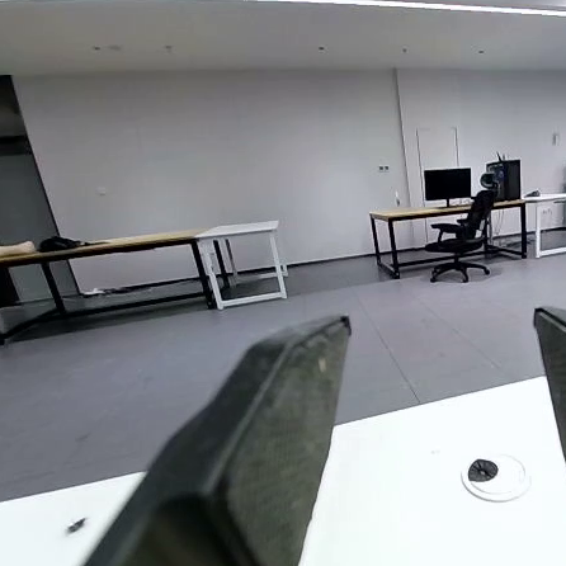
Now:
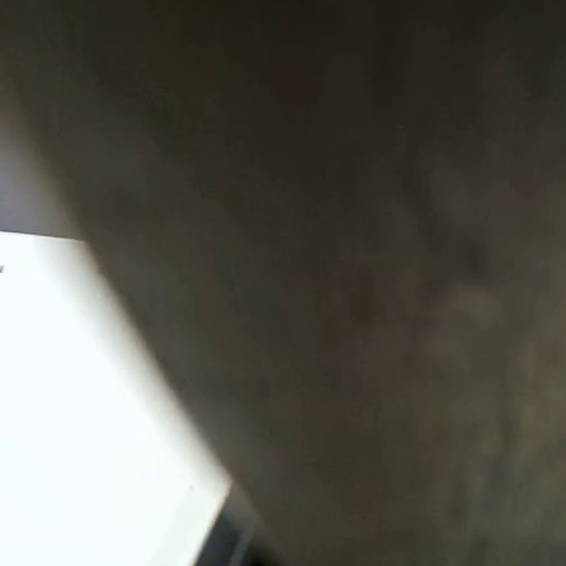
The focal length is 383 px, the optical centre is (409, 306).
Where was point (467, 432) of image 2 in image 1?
out of view
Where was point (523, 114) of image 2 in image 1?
out of view
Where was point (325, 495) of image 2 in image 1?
out of view
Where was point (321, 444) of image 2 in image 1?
out of view
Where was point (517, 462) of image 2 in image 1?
out of view
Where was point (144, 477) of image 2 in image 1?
out of view
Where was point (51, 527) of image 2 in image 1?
out of view
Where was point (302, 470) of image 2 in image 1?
out of view
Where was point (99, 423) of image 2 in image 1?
out of view
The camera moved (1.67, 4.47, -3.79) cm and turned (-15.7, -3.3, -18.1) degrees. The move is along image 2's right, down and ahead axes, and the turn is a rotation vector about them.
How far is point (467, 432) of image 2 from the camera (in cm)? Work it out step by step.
In image 1: out of view, so can't triangulate
Depth by eye ≈ 6.4 cm
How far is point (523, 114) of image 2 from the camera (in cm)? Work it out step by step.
In image 1: out of view, so can't triangulate
Depth by eye ≈ 4.9 cm
